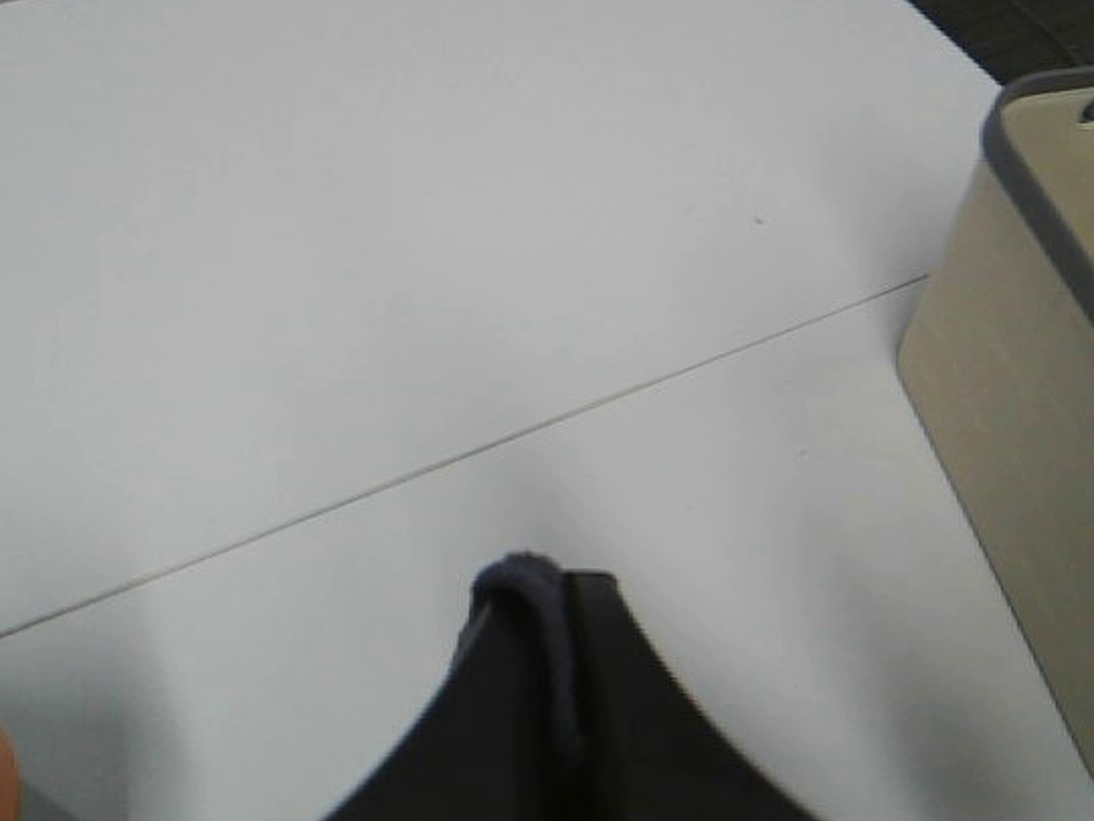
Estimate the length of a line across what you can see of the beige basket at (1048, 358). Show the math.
Real size: about 33.5 cm
Opposite edges: (1049, 75), (1049, 688)
Size in the image = 688 - 75 = 613 px
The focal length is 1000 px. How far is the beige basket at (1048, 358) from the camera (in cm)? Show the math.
Distance from the camera = focal length * real size / size in the image = 1000 * 33.5 / 613 = 54.6 cm
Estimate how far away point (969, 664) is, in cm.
56.5
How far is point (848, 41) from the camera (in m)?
0.878
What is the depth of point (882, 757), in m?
0.534
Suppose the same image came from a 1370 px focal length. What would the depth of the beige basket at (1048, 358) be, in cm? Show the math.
Distance from the camera = focal length * real size / size in the image = 1370 * 33.5 / 613 = 74.9 cm
